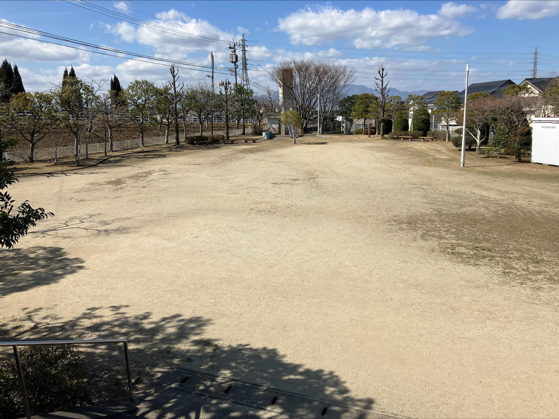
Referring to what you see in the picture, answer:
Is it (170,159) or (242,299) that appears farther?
(170,159)

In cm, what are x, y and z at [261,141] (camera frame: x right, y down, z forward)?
(-165, -633, 3550)

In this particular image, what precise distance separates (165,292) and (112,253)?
9.56 ft

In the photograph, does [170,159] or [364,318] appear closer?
[364,318]

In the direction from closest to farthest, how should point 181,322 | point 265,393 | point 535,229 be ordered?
point 265,393
point 181,322
point 535,229

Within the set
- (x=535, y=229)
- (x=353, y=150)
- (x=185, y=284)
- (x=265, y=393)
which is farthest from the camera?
(x=353, y=150)

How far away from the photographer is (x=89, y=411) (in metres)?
3.68

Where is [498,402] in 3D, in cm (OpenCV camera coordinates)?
(236, 208, 407)

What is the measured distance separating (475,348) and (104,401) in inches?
183

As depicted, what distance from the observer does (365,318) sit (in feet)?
19.6

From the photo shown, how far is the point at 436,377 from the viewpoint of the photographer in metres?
4.52

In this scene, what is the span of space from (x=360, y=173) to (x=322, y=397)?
16.1 m

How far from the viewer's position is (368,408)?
158 inches

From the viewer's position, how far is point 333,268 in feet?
26.3

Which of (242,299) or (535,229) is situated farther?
(535,229)

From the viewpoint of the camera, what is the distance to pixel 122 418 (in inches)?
145

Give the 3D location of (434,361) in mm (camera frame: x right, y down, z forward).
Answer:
(1983, 1945, 4832)

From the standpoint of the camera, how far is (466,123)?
20578 millimetres

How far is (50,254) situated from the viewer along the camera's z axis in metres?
8.99

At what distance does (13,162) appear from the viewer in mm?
5691

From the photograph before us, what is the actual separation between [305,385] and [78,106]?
24.7 metres

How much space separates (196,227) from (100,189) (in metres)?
7.88

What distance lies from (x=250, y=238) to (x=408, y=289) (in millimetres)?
4436
